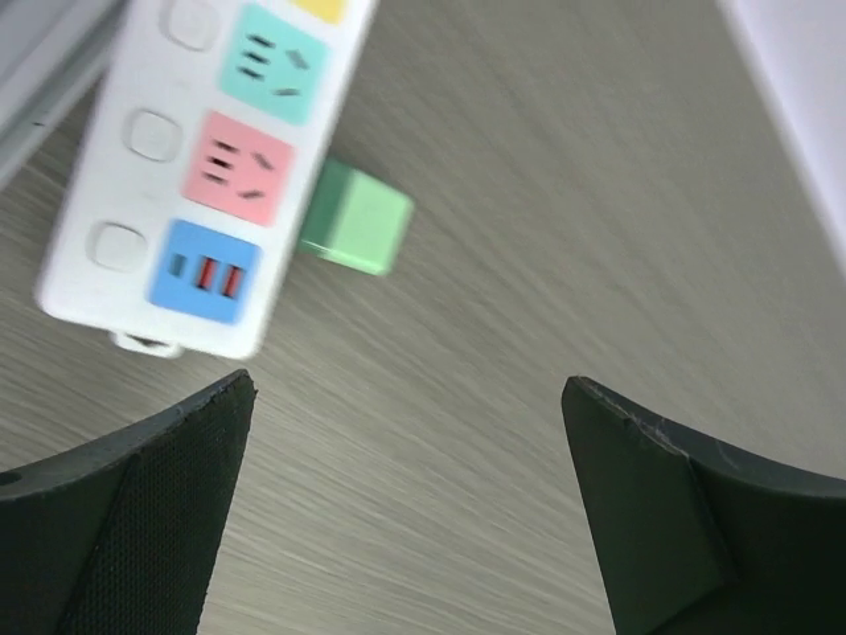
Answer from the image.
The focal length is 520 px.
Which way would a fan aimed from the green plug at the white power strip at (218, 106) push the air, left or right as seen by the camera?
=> Left
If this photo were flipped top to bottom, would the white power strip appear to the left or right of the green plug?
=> Left
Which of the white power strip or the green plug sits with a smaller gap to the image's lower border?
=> The green plug
